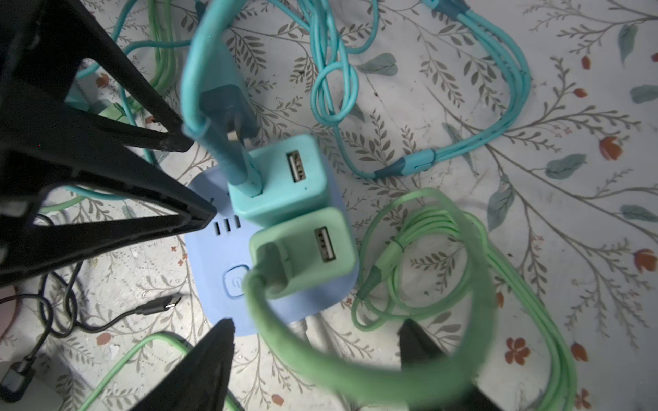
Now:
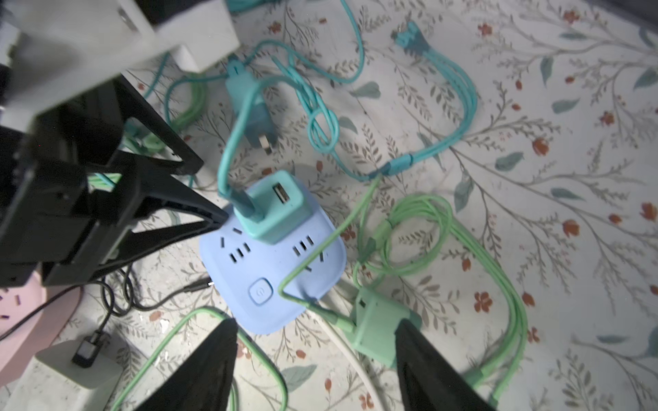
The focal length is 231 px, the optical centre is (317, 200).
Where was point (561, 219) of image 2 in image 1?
[633, 248]
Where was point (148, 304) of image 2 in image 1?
[96, 324]
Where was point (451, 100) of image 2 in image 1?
[492, 81]
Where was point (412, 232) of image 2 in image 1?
[429, 254]
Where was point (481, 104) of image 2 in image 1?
[533, 87]
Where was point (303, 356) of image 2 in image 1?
[281, 402]
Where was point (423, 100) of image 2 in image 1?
[453, 80]
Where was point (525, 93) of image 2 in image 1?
[595, 74]
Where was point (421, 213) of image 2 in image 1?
[441, 229]
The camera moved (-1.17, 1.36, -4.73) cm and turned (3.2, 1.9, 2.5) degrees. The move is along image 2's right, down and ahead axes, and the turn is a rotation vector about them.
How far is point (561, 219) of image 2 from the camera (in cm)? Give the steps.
In image 1: (633, 248)
Lens distortion: small
Without the rotation = (633, 248) rotated by (-3.2, -1.9, -2.5) degrees = (617, 246)
Shift in x = 617 - 561 = 56 px
Pixels from centre = 617 - 317 = 300 px
Depth = (focal length * move right - pixels from centre * move ahead) / shift = (231 * (-1.17) - 300 * (-4.73)) / 56 = (-270.27 - (-1419)) / 56 = 1148.73 / 56 = 20.5 cm
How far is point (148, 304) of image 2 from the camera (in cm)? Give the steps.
In image 1: (96, 324)
Lens distortion: small, but non-square pixels can throw off triangulation
Depth ~ 20.1 cm
